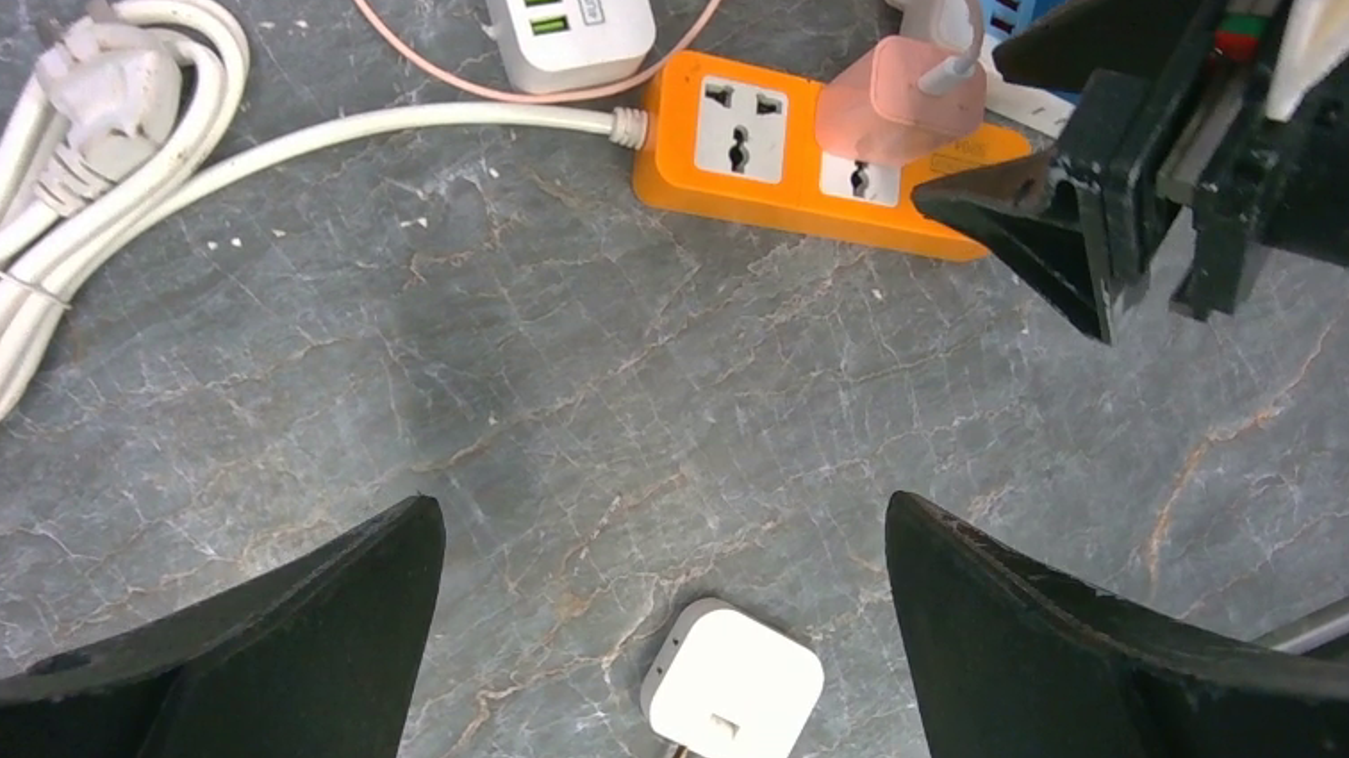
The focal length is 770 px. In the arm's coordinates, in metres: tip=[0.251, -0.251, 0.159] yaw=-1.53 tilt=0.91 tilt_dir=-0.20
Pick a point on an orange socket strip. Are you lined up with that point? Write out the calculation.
Orange socket strip: at (755, 188)
Where the gripper would land if it went straight down: (545, 465)
Gap right in the image ≈ 0.071 m
Gap up in the image ≈ 0.100 m
Image right, in the arm's axes = (cos(yaw), sin(yaw)) = (cos(-1.53), sin(-1.53)) = (0.041, -0.999)
Image up, in the arm's axes = (-sin(yaw), cos(yaw)) = (0.999, 0.041)
Move = gap right * image right + gap up * image up = 0.071 * (0.041, -0.999) + 0.100 * (0.999, 0.041) = (0.103, -0.067) m
New position = tip + move = (0.251, -0.251) + (0.103, -0.067) = (0.354, -0.318) m
Distance to move = sqrt(0.103^2 + (-0.067)^2) = 0.123 m
Lined up (within 0.02 m)? 0.123 >= 0.02, so no
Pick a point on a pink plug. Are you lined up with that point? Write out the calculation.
Pink plug: at (902, 104)
Where the gripper would land if it went straight down: (545, 465)
Gap right in the image ≈ 0.104 m
Gap up in the image ≈ 0.119 m
Image right, in the arm's axes = (cos(yaw), sin(yaw)) = (cos(-1.53), sin(-1.53)) = (0.041, -0.999)
Image up, in the arm's axes = (-sin(yaw), cos(yaw)) = (0.999, 0.041)
Move = gap right * image right + gap up * image up = 0.104 * (0.041, -0.999) + 0.119 * (0.999, 0.041) = (0.123, -0.099) m
New position = tip + move = (0.251, -0.251) + (0.123, -0.099) = (0.374, -0.350) m
Distance to move = sqrt(0.123^2 + (-0.099)^2) = 0.158 m
Lined up (within 0.02 m)? 0.158 >= 0.02, so no
